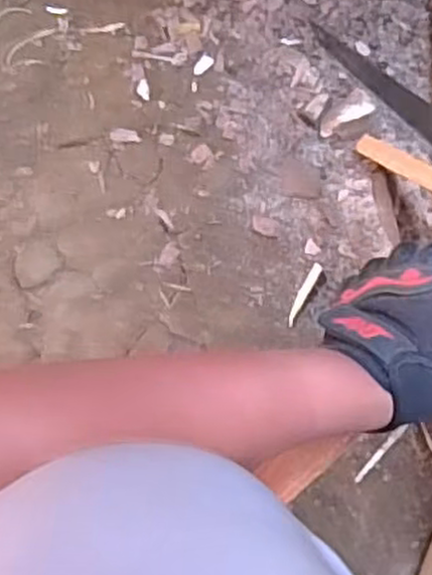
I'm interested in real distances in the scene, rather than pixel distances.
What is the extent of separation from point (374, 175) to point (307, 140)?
0.222ft

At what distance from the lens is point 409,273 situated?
1.370ft

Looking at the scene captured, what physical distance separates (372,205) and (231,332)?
6.59 inches

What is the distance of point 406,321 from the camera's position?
0.40 meters

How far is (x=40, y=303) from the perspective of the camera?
0.67 m

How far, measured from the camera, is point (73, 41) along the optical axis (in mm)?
699

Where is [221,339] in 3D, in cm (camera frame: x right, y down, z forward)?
(0.5, 4.4, 65.9)

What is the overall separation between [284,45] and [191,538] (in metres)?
0.57

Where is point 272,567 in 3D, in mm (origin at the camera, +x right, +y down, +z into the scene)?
(14, 68, 188)

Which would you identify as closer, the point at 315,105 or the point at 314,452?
the point at 314,452

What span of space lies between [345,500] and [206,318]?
0.628ft

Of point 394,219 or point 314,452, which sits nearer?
point 314,452

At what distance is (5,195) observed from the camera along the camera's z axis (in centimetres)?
67.8

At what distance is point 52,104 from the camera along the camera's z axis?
2.271ft

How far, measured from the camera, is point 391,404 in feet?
1.24

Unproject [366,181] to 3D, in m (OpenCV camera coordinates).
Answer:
(0.134, -0.095, 0.669)

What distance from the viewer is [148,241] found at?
2.197ft

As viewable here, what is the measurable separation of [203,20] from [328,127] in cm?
15.2

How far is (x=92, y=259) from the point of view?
0.67 m

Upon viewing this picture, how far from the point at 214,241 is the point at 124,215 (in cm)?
8.1
